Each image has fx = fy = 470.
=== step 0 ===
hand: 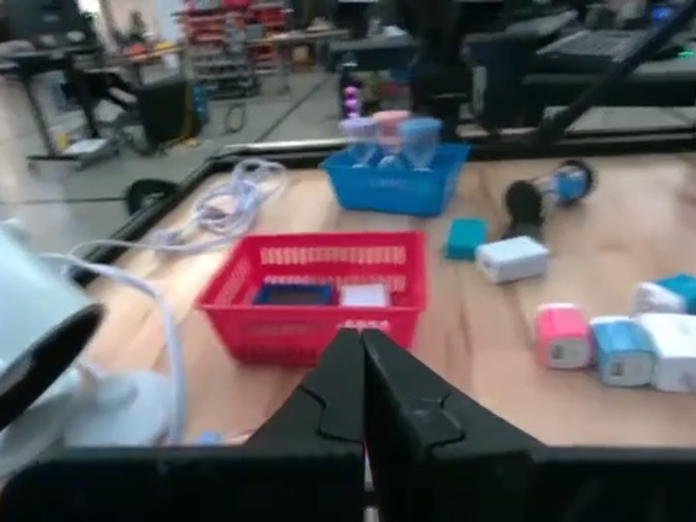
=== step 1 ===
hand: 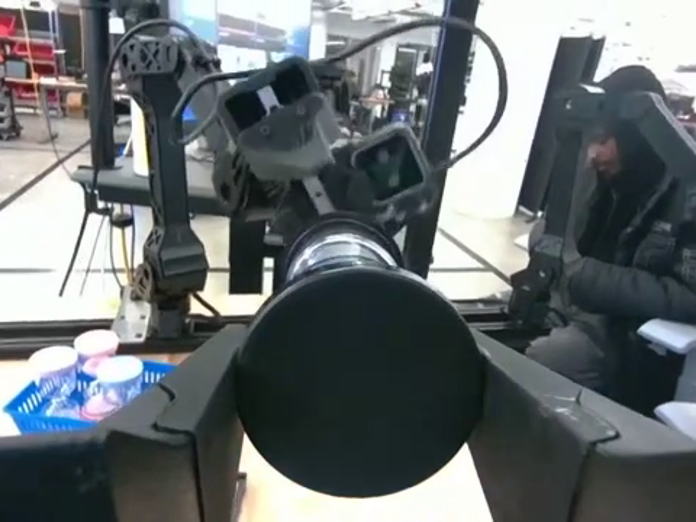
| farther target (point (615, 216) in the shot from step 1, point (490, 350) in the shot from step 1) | point (615, 216) in the shot from step 1 |
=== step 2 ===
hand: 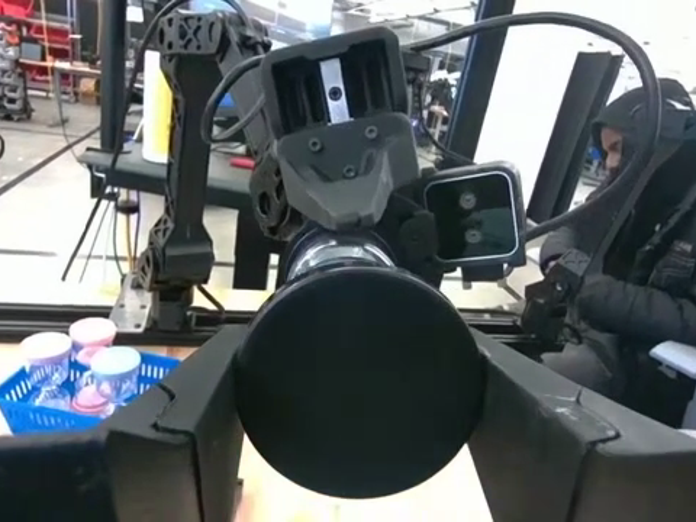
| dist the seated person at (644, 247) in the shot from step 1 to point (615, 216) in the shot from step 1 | 11.1 cm |
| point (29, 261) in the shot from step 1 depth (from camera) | 263.9 cm |
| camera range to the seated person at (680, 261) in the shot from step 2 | 112.1 cm |
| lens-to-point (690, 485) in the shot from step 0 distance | 3.8 cm |
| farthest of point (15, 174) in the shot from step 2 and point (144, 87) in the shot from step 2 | point (15, 174) in the shot from step 2 |
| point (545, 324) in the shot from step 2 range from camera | 78.9 cm |
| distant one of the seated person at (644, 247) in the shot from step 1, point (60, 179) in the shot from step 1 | point (60, 179) in the shot from step 1 |
